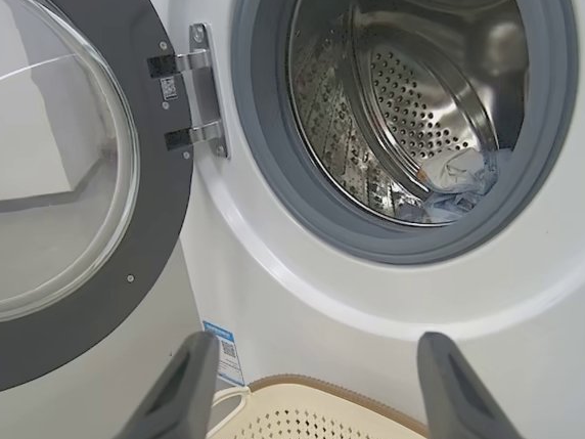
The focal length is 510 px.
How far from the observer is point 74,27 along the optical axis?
1.464ft

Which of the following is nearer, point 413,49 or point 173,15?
point 173,15

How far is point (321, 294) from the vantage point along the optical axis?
580mm

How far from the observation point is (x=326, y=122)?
0.76 m

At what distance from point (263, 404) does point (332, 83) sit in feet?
1.56

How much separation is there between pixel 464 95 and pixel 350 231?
0.36 m

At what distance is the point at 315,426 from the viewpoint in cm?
60.0

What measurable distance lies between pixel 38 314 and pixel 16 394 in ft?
1.53

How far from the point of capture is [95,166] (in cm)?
47.9

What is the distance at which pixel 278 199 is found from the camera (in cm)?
57.2

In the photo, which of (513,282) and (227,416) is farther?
(227,416)

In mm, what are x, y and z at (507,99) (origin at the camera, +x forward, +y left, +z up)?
(718, -304, 168)

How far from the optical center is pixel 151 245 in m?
0.55

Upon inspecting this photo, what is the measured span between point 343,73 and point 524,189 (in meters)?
0.46

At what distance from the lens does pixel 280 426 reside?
60.9 cm

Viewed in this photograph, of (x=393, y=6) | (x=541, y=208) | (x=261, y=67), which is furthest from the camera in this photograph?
(x=393, y=6)

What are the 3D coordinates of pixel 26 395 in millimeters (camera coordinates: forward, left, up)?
(825, 447, -296)

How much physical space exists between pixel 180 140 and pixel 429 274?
0.978 ft

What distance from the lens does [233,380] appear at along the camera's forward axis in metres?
0.76

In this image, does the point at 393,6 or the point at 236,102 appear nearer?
the point at 236,102

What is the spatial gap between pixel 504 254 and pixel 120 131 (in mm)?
370

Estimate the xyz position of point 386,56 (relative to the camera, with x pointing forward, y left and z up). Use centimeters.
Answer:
(77.7, -14.2, 24.3)

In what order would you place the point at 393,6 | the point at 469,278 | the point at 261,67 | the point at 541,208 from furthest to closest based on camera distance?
the point at 393,6
the point at 261,67
the point at 469,278
the point at 541,208
